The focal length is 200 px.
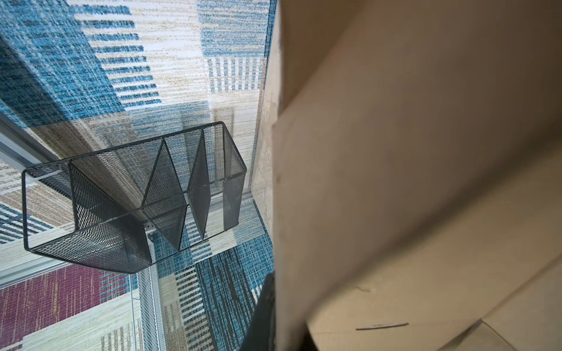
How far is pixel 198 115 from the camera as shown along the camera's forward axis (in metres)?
0.427

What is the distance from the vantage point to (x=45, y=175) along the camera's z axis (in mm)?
309

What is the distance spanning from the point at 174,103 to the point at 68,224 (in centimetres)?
43.3

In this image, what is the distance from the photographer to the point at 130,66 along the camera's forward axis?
0.306 m

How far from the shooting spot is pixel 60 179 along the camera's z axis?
12.99 inches

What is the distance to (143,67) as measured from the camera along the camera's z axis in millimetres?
314

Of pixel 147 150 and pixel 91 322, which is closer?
pixel 147 150

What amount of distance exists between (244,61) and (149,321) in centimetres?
66.4

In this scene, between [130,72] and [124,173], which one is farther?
[124,173]

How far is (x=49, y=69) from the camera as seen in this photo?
0.267 meters

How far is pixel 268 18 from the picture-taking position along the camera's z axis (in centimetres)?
32.7

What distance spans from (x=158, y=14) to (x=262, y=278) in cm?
67.1

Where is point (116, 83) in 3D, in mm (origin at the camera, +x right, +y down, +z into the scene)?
(-257, -134, 316)

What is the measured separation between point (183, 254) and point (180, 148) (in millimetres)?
362

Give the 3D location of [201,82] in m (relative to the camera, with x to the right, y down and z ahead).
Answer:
(-0.144, -0.159, 0.372)

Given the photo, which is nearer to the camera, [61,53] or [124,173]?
[61,53]

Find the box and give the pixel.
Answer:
[410, 182]

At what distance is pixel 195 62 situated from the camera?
339mm
